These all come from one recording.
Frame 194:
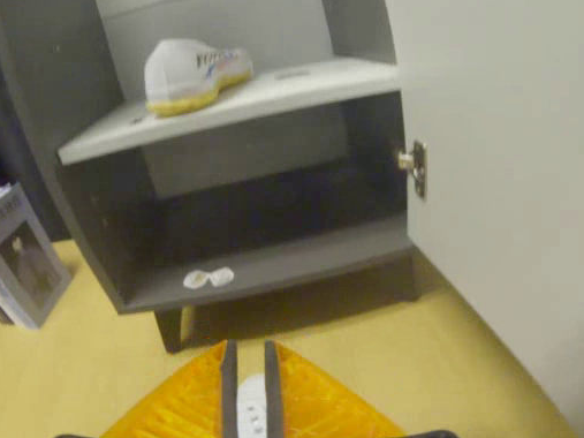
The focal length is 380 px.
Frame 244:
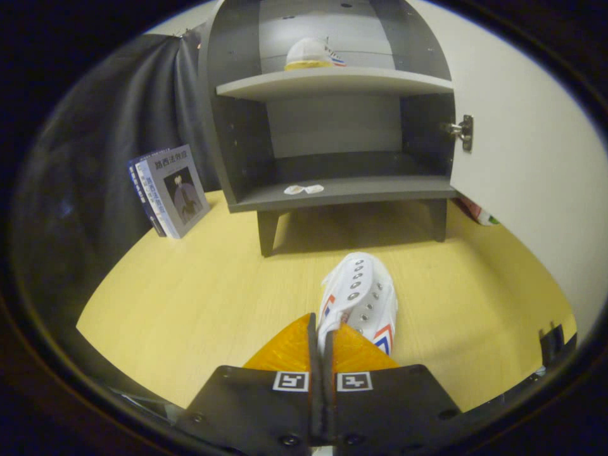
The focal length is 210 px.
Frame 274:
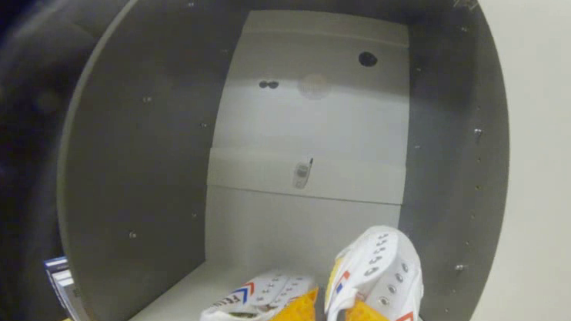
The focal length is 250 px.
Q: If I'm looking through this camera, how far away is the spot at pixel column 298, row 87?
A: The depth is 417mm.
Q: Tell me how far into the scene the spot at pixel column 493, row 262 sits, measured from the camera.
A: Close to 126mm.
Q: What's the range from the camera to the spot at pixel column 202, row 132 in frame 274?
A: It's roughly 379mm from the lens.
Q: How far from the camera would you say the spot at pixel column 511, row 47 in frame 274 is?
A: It's about 126mm away.
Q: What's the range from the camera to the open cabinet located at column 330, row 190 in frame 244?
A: Roughly 281mm from the viewpoint.
